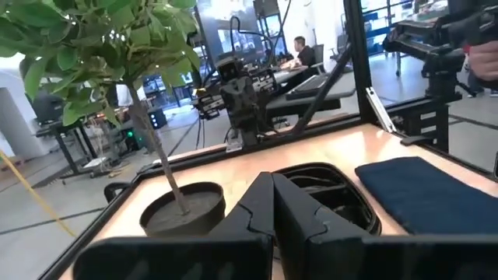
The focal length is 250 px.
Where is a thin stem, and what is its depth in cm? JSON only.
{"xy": [142, 113], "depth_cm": 32.1}
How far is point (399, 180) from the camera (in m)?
0.425
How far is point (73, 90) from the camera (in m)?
0.288
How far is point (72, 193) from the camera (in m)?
3.708
